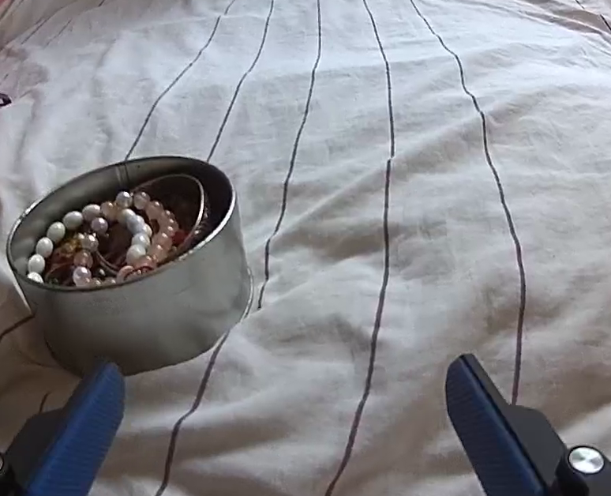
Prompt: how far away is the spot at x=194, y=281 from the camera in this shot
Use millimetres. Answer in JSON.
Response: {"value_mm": 164}

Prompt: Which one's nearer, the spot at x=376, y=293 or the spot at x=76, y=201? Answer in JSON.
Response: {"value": "spot at x=376, y=293"}

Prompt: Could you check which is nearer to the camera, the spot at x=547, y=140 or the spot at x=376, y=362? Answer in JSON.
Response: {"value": "spot at x=376, y=362"}

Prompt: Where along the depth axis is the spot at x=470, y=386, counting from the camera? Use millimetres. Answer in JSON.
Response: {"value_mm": 101}

